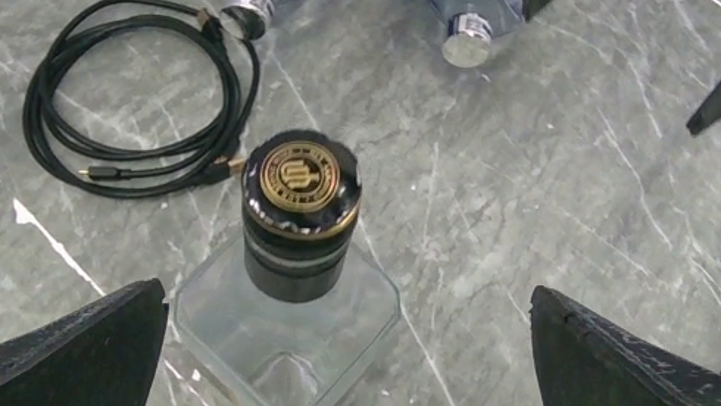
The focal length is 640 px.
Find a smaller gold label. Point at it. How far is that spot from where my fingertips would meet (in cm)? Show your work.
Where the fingertips would meet: pixel (346, 299), depth: about 14.9 cm
Smaller gold label: pixel (302, 165), depth: about 14.9 cm
Forward = object depth - fingertip depth = 14.9 - 14.9 = 0.0 cm
Right of the fingertips: about -1.0 cm
Down from the fingertips: about -3.1 cm
Total distance = sqrt(forward^2 + right^2 + down^2) = sqrt(0.0^2 + (-1.0)^2 + (-3.1)^2) = 3.3 cm
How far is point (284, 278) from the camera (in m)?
0.16
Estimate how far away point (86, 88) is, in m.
0.47
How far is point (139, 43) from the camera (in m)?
0.50
